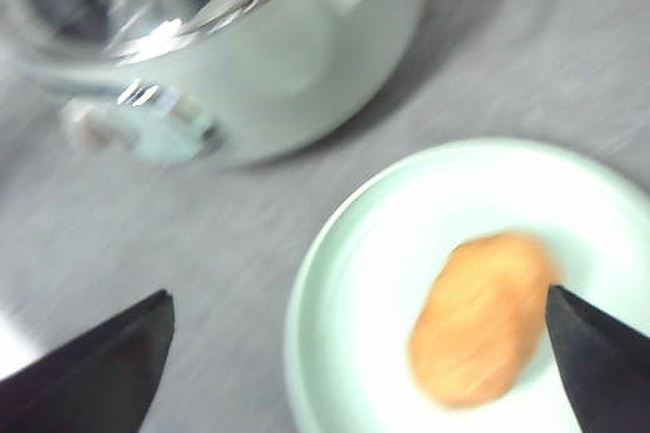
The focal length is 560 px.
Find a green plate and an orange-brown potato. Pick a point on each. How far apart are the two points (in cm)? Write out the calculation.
Green plate: at (376, 257), depth: about 32.2 cm
Orange-brown potato: at (479, 326), depth: about 24.3 cm
Offset across the image: about 4.5 cm
Depth offset = 32.2 - 24.3 = 7.9 cm
Total distance = sqrt(offset across the image^2 + depth offset^2) = sqrt(4.5^2 + 7.9^2) = 9.1 cm
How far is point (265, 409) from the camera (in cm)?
31.3
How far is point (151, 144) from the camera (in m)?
0.318
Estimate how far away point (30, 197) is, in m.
0.424
